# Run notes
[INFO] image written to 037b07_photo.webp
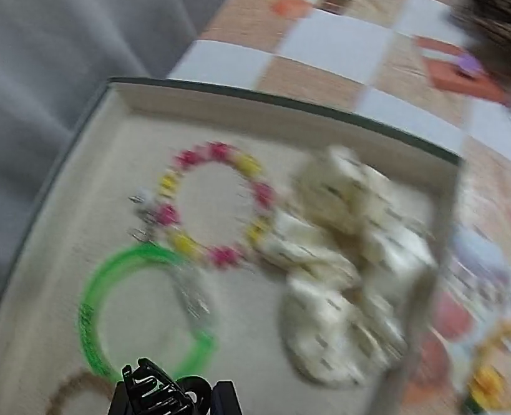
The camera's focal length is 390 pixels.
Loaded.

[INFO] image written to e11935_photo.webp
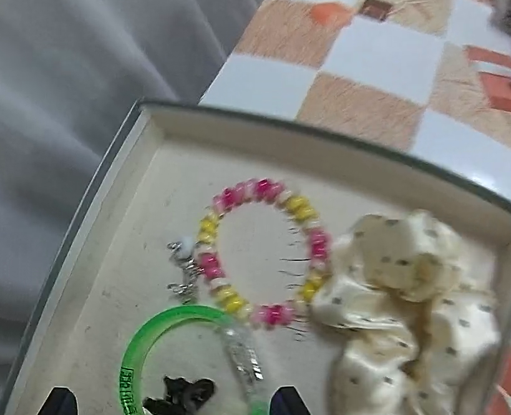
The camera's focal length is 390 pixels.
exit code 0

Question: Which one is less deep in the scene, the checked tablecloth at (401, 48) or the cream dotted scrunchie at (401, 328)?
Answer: The cream dotted scrunchie

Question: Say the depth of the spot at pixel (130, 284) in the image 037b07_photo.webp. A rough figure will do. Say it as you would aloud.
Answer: Two hundred four millimetres

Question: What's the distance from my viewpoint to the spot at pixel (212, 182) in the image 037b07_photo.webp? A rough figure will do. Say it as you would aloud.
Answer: Two hundred twenty millimetres

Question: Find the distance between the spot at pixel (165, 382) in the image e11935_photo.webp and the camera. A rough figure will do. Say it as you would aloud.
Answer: One hundred sixty millimetres

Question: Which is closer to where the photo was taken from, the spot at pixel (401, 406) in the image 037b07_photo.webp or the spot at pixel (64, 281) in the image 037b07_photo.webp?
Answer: The spot at pixel (401, 406) in the image 037b07_photo.webp

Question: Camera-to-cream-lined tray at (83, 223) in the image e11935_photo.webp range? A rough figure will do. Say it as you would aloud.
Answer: One hundred ninety-three millimetres

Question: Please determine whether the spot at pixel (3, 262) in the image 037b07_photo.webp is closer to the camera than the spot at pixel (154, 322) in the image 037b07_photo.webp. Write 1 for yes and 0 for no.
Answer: 0

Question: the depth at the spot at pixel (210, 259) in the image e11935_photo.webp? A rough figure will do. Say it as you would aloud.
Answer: One hundred eighty-eight millimetres

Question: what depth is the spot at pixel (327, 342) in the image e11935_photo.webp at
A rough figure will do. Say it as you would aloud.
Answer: One hundred sixty-four millimetres

